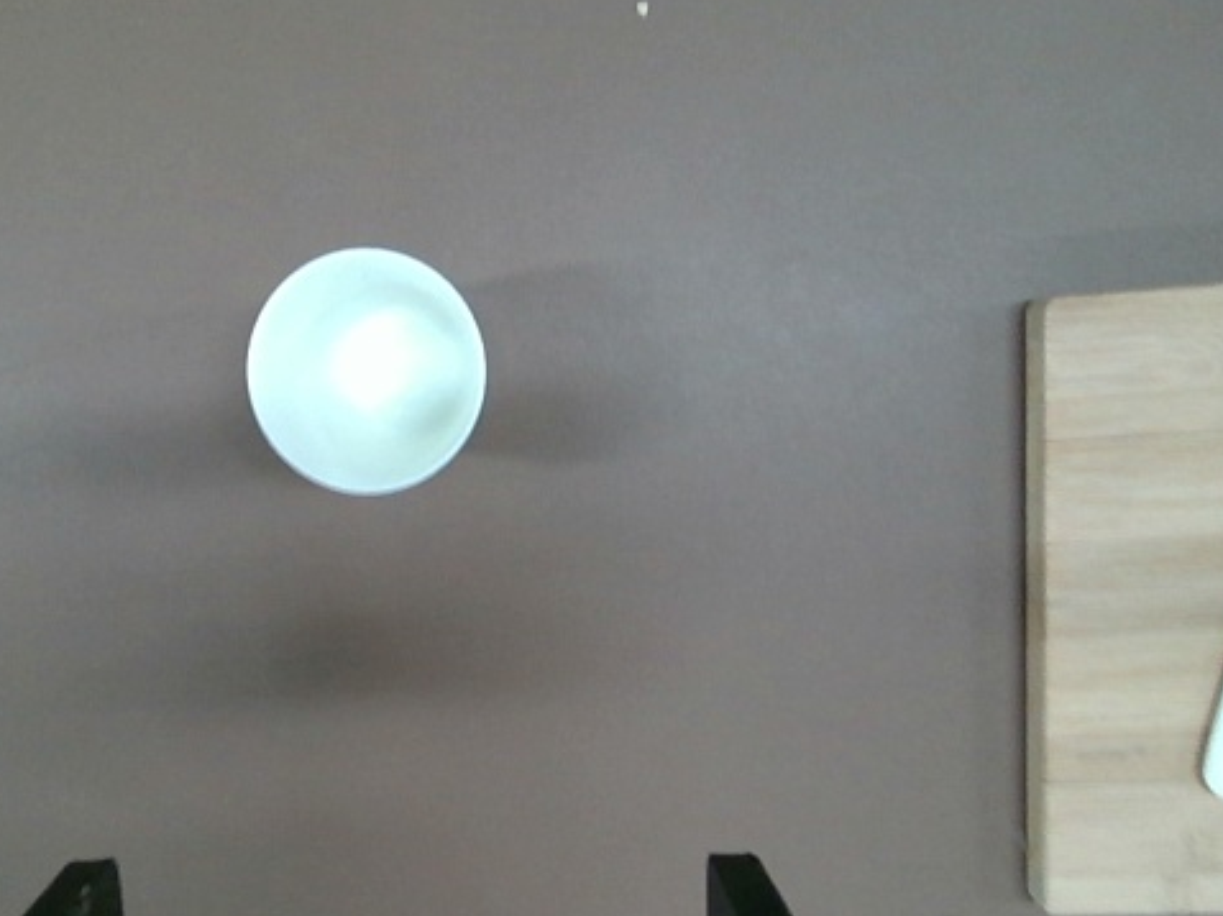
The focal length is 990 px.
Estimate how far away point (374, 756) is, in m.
0.414
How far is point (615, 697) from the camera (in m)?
0.402
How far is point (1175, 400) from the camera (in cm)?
35.5
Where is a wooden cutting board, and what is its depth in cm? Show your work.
Position in the image: (1152, 390)
Edge pixels: (1159, 292), (1159, 912)
Size in pixels = 912 - 292 = 620 px
Actual size ~ 23.6 cm
Distance = focal length * actual size / size in pixels = 990 * 23.6 / 620 = 37.7 cm
